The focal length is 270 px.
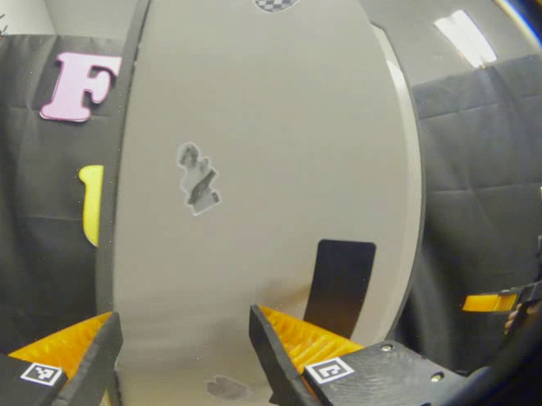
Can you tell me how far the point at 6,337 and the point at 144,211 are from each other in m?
0.95

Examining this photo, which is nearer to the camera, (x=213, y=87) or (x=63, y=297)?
(x=213, y=87)

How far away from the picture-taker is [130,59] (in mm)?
245

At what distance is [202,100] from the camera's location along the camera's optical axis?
20.8cm

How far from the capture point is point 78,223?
0.68 m

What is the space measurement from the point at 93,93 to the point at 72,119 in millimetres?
147

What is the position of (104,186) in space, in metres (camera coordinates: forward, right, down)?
(0.242, -0.178, -0.019)

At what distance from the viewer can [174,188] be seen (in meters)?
0.21

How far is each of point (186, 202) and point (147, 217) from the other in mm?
50

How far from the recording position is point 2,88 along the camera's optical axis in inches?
18.55

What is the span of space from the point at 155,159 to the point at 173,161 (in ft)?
0.08

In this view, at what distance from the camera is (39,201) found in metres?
0.60

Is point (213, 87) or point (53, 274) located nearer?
point (213, 87)

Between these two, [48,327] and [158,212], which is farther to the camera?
[48,327]

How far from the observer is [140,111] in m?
0.24

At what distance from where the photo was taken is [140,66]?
244 mm

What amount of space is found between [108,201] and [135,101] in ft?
0.44

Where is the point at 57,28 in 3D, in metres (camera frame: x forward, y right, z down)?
(1.415, -1.961, -2.085)

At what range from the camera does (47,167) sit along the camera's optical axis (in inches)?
24.31

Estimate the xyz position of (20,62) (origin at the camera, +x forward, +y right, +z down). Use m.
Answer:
(0.510, -0.896, -0.628)

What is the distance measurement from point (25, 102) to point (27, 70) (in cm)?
17.6
